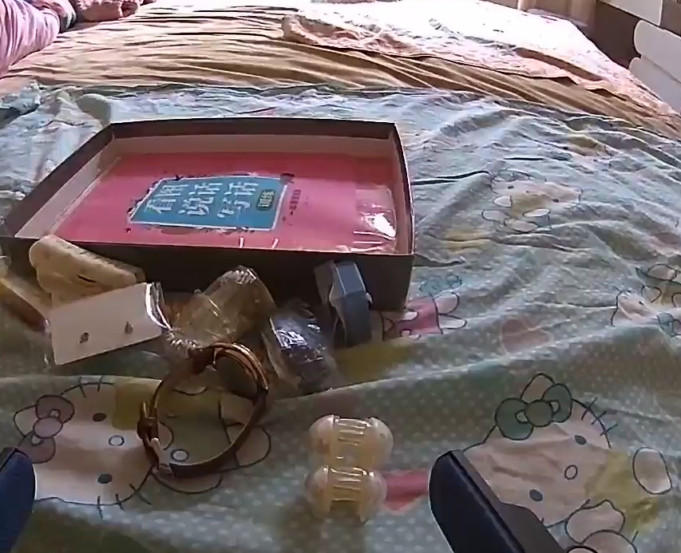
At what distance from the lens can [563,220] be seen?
15.85 inches

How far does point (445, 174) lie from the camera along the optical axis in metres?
0.458

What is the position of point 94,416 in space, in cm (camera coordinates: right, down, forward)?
(-12.6, 7.3, 22.5)

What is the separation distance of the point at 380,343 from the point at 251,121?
291 mm

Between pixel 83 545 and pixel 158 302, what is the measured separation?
0.145 metres

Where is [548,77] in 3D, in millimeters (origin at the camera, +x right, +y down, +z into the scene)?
(402, -368, 801)

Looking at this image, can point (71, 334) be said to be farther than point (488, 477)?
Yes

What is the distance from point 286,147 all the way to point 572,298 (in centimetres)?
30.5

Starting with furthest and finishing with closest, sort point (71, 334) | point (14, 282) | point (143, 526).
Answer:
1. point (14, 282)
2. point (71, 334)
3. point (143, 526)

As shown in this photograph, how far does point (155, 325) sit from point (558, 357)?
23.2 centimetres

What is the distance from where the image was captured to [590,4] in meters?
2.238

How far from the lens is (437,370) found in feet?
0.894

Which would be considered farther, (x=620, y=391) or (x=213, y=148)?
(x=213, y=148)

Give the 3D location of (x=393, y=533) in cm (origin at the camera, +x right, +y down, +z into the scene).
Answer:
(2.8, 11.0, 19.2)

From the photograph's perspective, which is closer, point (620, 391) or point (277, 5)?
point (620, 391)

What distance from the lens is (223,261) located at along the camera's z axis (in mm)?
295

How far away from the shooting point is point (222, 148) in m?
0.485

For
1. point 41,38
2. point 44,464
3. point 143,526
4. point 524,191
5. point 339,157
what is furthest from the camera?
point 41,38

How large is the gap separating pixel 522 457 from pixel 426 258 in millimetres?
172

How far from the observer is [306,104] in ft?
1.995

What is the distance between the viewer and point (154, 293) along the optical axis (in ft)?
0.898

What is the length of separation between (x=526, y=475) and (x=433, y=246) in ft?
0.634

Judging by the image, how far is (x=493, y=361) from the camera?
0.257 metres
